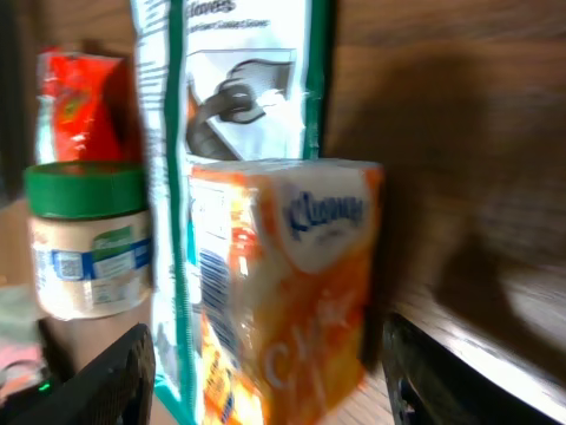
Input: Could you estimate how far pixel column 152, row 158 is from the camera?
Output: Its depth is about 7.9 inches.
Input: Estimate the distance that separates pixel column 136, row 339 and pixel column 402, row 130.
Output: The distance is about 3.4 inches.
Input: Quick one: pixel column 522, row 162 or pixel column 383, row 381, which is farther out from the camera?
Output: The farther one is pixel column 383, row 381.
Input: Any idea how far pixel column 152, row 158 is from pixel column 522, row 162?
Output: About 6.7 inches, straight-line.
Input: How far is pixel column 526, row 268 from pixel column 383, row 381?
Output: 2.3 inches
